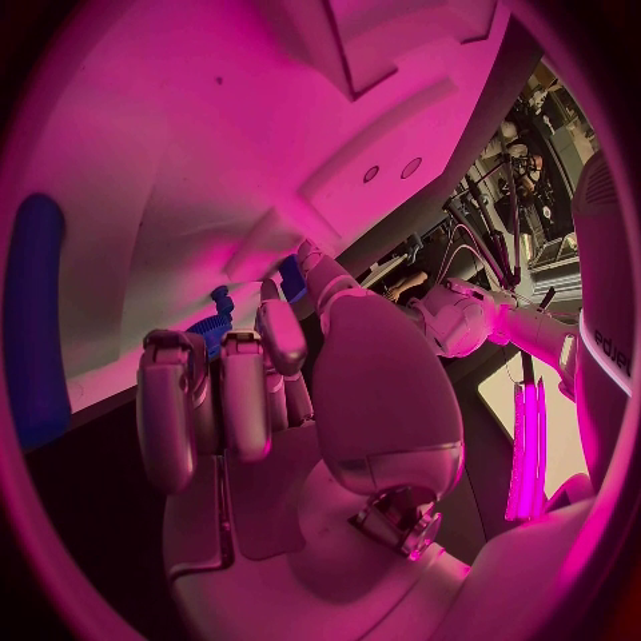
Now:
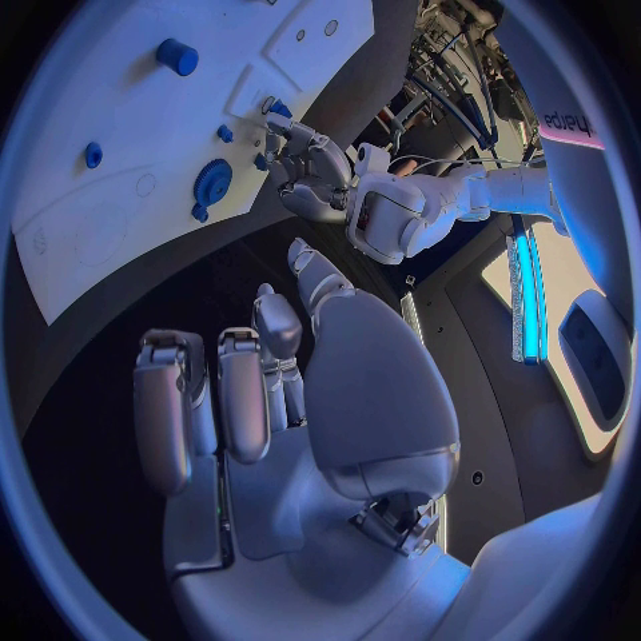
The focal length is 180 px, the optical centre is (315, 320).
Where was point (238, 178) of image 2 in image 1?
[240, 320]
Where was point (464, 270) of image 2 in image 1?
[460, 381]
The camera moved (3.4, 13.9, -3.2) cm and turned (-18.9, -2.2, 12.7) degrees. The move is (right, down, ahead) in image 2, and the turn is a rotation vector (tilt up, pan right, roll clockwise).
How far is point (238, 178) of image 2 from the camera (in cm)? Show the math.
Same point in image 1: (240, 320)
Lens distortion: too large to triangulate
Depth: about 25.0 cm
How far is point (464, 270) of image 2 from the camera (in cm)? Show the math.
Same point in image 1: (460, 381)
Lens distortion: too large to triangulate
Depth: about 192.4 cm
